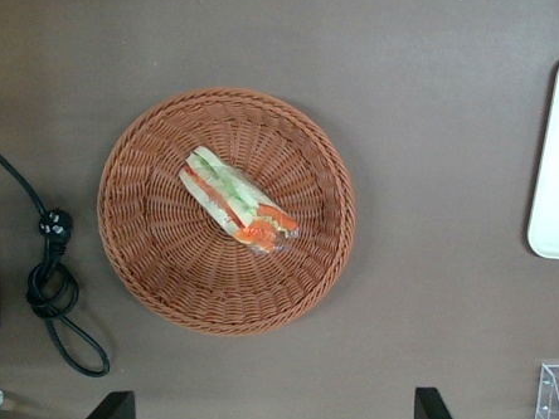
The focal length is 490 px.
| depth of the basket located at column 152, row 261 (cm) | 59 |
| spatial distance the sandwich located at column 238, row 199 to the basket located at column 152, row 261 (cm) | 17 |
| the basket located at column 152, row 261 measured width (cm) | 29 |
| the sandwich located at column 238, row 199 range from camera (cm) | 50 |
